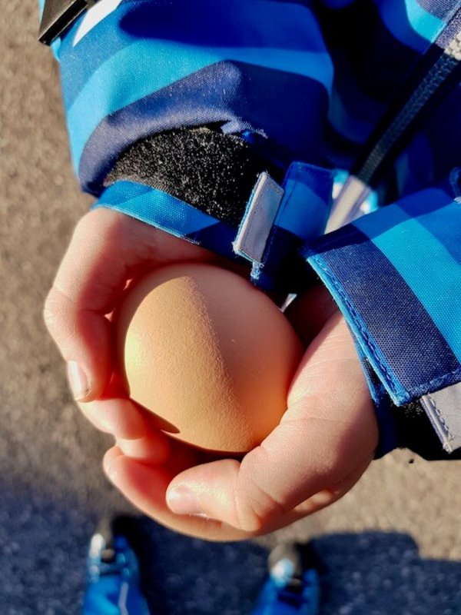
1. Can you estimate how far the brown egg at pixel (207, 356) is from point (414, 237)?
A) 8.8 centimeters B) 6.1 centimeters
B) 6.1 centimeters
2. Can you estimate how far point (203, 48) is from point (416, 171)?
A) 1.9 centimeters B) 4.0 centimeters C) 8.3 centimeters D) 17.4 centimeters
C) 8.3 centimeters
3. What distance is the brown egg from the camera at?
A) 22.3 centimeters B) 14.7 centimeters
A) 22.3 centimeters
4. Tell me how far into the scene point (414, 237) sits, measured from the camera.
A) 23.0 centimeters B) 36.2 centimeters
A) 23.0 centimeters
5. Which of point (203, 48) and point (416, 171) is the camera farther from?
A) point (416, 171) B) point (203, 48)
A) point (416, 171)
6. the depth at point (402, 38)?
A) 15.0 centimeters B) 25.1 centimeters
B) 25.1 centimeters
